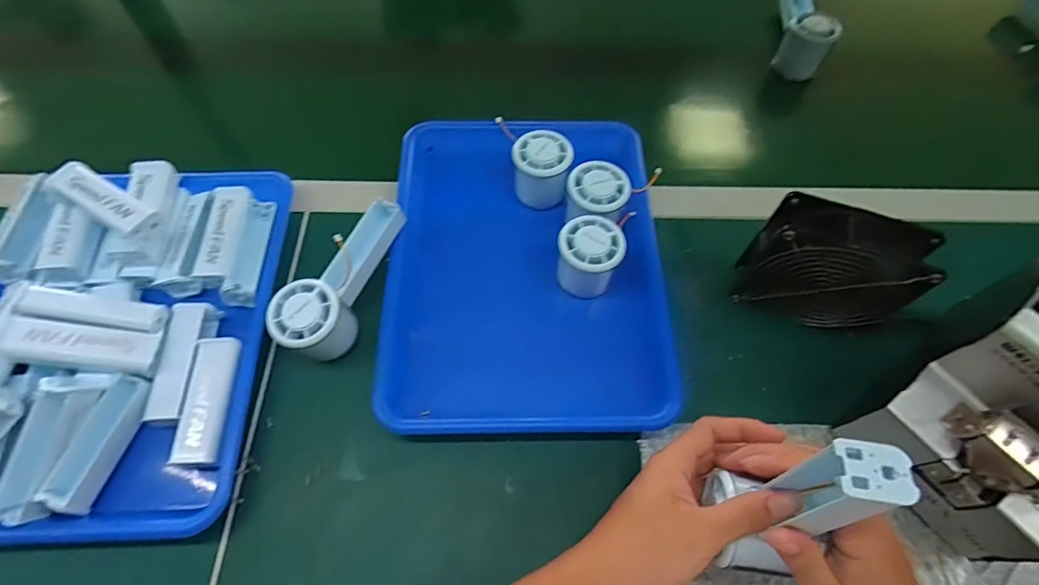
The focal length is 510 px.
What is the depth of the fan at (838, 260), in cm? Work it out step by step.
Endpoints: (755, 234), (940, 284)
Real size ≈ 16.1 cm
Apparent size = sqrt((940 - 755)^2 + (284 - 234)^2) = 192 px
Distance = focal length * real size / apparent size = 510 * 16.1 / 192 = 42.8 cm
